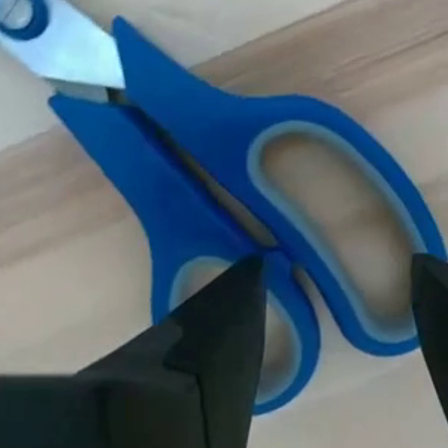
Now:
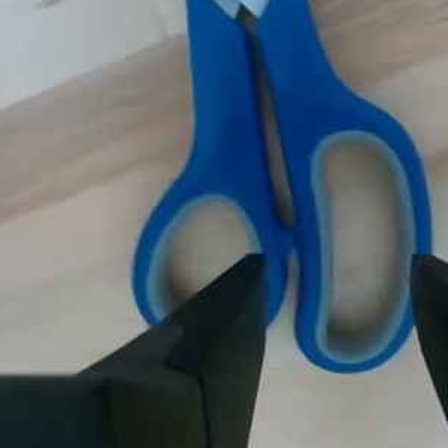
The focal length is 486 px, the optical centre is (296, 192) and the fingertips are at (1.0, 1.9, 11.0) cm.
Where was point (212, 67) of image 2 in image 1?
[115, 146]
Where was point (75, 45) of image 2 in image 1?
out of view
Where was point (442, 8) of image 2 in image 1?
[342, 79]
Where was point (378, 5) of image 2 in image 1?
[283, 78]
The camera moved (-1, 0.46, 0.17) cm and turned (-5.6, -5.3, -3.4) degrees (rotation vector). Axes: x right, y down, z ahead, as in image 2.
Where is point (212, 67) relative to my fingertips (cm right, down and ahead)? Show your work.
Match in image 1: (115, 146)
Lens distortion: small
With the camera's turn undone = (115, 146) rotated by (5.6, 5.3, 3.4) degrees = (167, 90)
Shift in x = 167 − 212 = -45 px
Pixels from centre = 167 − 296 = -129 px
Depth = (focal length × move right − pixels from centre × move ahead) ÷ shift = (486 × (-1) − (-129) × 0.17) ÷ (-45) = (-486 − (-21.93)) ÷ (-45) = -464.07 ÷ (-45) = 10.3 cm
Right of the camera = (x − centre x) × depth ÷ focal length = (212 − 296) × 10.3 ÷ 486 = -1.8 cm
Down from the camera = (y − centre y) × depth ÷ focal length = (67 − 192) × 10.3 ÷ 486 = -2.6 cm
From the fingertips = (right, down, depth) − fingertips = (-1.8, -2.6, 10.3) − (1.0, 1.9, 11.0) = (-2.8, -4.5, -0.7) cm
Would closing now pinch that exact spot? no
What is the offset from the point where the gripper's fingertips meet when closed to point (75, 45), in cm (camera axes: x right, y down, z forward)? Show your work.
Match in image 1: out of view, so can't triangulate
Depth by eye ≈ 11.3 cm
Right of the camera = (x − centre x) × depth ÷ focal length = (75 − 296) × 11.3 ÷ 486 = -5.1 cm
Down from the camera = (y − centre y) × depth ÷ focal length = (45 − 192) × 11.3 ÷ 486 = -3.4 cm
From the fingertips = (right, down, depth) − fingertips = (-5.1, -3.4, 11.3) − (1.0, 1.9, 11.0) = (-6.1, -5.3, 0.3) cm
Would closing now pinch that exact spot? no
